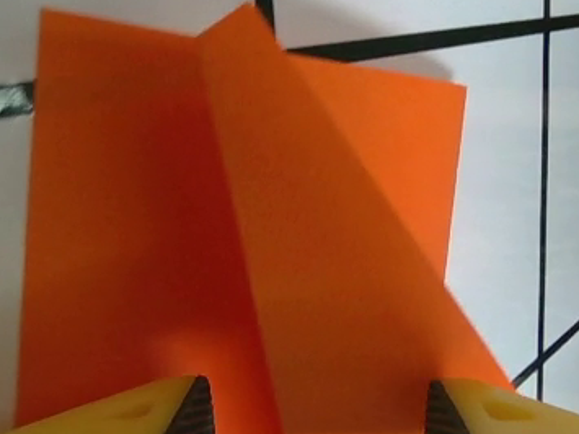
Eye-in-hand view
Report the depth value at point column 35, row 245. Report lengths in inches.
Maybe 3.2in.
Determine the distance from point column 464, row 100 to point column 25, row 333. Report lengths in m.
About 0.103m, straight-line.
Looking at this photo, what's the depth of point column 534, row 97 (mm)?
Around 168mm.
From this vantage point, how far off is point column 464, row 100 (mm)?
About 144mm.
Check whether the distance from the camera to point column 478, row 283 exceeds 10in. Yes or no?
no
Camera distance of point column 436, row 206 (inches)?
It's roughly 5.6in from the lens.
